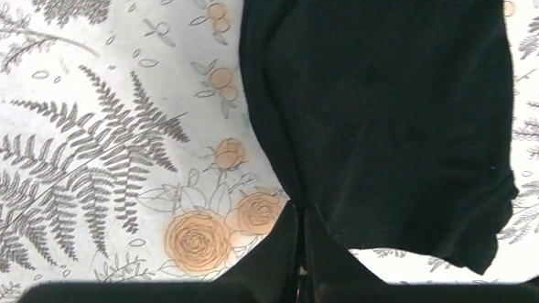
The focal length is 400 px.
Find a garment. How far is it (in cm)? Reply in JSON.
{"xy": [376, 59], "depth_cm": 22.5}
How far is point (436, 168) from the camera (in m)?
0.236
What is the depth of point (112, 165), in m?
0.226
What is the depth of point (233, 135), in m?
0.230
